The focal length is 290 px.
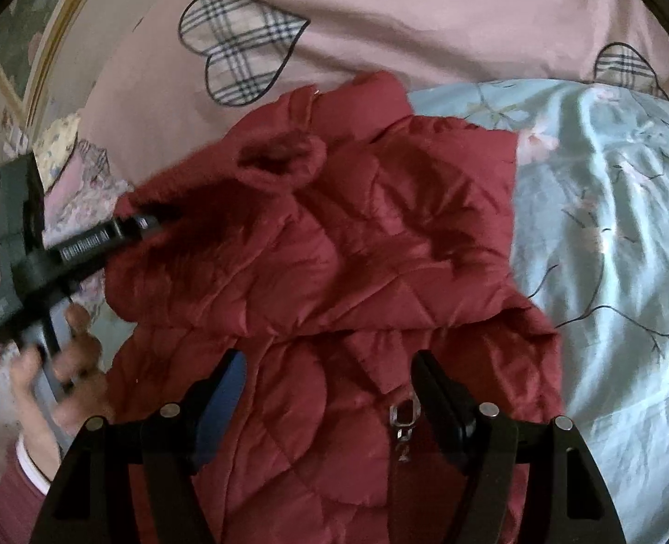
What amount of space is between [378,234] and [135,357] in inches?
12.91

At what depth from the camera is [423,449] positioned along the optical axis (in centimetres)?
13.1

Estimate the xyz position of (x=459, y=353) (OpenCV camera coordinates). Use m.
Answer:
(0.077, 0.049, 0.158)

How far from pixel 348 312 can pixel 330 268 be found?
0.050 m

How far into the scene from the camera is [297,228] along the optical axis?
10.38 inches

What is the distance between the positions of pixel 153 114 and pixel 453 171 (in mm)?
534

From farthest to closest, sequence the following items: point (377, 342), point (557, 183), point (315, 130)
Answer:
point (315, 130), point (557, 183), point (377, 342)

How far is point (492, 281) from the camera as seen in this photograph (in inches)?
6.37

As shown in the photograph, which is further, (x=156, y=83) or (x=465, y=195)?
(x=156, y=83)

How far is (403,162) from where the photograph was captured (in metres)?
0.217

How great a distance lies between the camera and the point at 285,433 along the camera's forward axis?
6.53 inches

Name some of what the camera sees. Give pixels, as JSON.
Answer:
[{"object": "bed sheet", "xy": [622, 220]}, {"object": "duvet", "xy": [413, 21]}]

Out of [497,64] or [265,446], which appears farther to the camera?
[497,64]

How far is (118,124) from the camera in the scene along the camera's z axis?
16.90 inches

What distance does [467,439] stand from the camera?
0.208ft

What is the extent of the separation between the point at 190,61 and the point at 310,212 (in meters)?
0.349

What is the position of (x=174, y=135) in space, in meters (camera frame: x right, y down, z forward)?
(-0.307, -0.267, 0.445)

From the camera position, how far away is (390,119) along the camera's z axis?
0.283 m
